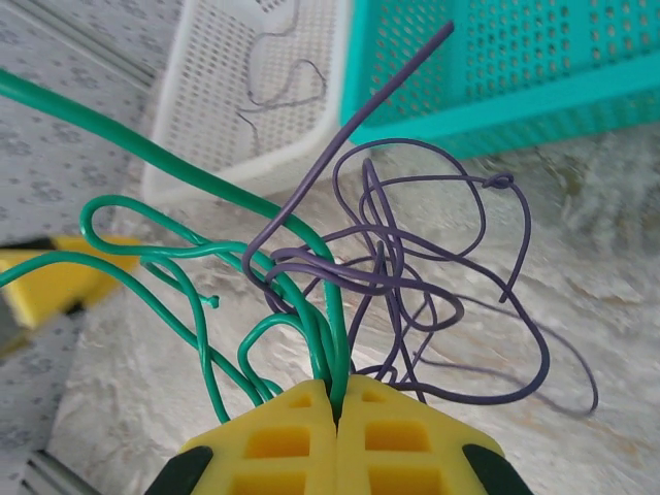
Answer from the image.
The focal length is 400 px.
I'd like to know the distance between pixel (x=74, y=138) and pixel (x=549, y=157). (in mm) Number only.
787
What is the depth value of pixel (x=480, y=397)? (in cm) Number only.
26.1
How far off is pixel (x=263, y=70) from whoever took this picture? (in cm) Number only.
53.3
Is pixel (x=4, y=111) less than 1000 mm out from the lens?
yes
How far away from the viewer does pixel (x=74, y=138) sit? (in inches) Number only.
29.0
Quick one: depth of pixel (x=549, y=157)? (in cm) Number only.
28.3
